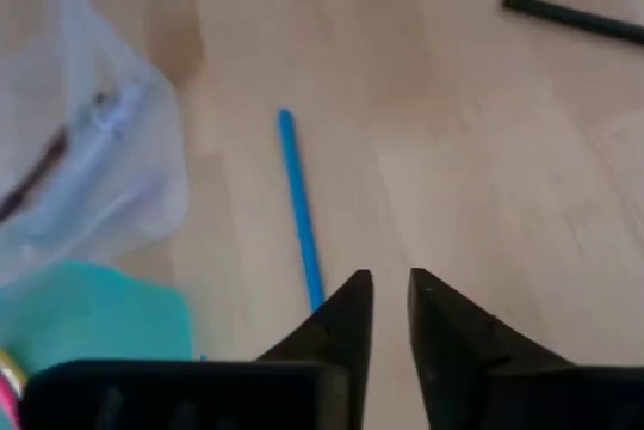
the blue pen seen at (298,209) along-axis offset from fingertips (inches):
3.8
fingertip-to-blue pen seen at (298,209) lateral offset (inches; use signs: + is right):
-1.6
